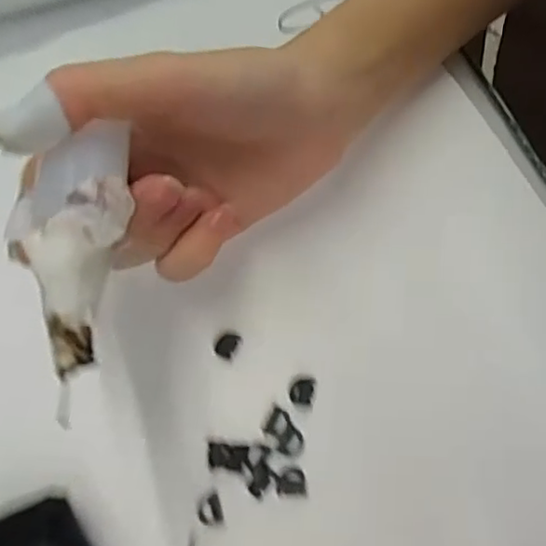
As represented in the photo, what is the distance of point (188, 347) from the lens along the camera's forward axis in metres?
0.251

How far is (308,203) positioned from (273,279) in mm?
35

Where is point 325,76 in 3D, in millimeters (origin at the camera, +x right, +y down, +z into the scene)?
(19, -71, 216)

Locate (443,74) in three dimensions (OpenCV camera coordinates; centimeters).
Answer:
(8.0, -9.4, 27.4)

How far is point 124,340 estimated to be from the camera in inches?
9.77

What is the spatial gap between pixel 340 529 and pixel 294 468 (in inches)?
1.00

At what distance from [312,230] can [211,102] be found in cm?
7.9

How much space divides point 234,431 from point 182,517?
0.031m

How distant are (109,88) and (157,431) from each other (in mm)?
123

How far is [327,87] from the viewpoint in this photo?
0.214m

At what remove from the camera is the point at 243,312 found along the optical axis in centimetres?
25.4

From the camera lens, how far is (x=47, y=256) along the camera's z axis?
0.172 metres

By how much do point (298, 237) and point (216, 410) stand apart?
0.073 m

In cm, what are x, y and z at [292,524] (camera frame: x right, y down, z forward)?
(0.9, 8.4, 22.7)

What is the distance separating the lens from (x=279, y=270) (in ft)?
0.845

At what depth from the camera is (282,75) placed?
0.683 feet

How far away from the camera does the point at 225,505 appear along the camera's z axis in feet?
0.764

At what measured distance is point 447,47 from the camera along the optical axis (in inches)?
10.46
